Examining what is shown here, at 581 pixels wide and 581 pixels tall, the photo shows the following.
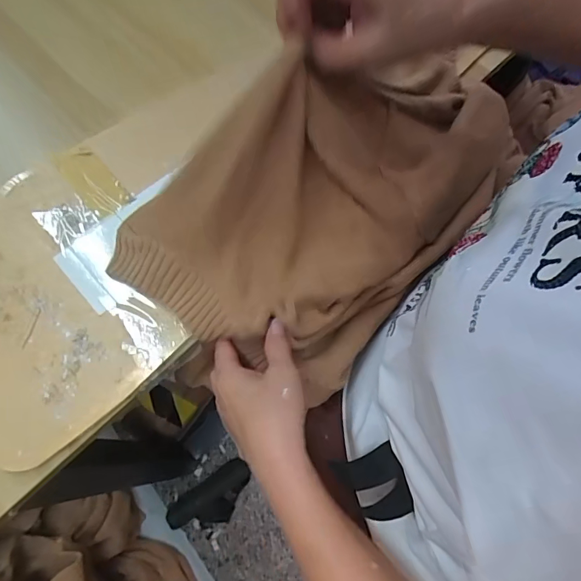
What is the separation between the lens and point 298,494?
0.256m

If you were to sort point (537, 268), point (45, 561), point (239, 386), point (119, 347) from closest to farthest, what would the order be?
point (537, 268) < point (239, 386) < point (119, 347) < point (45, 561)

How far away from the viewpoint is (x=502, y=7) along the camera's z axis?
0.927ft

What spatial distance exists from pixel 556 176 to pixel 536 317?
0.341 ft

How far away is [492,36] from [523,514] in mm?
306

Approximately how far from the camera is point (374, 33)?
270 millimetres

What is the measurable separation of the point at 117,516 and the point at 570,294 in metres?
0.929

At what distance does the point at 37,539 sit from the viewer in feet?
2.210

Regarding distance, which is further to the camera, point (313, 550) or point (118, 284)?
point (118, 284)

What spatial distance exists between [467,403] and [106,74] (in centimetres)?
49.0

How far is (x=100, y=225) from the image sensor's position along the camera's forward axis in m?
0.397

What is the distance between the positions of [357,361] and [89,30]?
0.483 m

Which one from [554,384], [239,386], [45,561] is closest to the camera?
[554,384]

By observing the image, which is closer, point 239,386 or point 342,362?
point 239,386

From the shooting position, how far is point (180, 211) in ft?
1.161

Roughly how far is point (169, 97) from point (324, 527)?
436 millimetres

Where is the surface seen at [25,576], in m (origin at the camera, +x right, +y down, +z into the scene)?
(-0.415, 0.447, 0.648)

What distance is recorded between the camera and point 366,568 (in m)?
0.240

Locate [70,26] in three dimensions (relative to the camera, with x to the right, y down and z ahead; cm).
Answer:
(-25.6, -30.8, 48.2)

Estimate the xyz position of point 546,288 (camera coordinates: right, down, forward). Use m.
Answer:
(0.105, -0.001, 0.169)

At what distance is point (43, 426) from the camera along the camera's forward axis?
1.083ft

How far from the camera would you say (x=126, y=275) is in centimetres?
36.8

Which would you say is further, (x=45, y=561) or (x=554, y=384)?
(x=45, y=561)
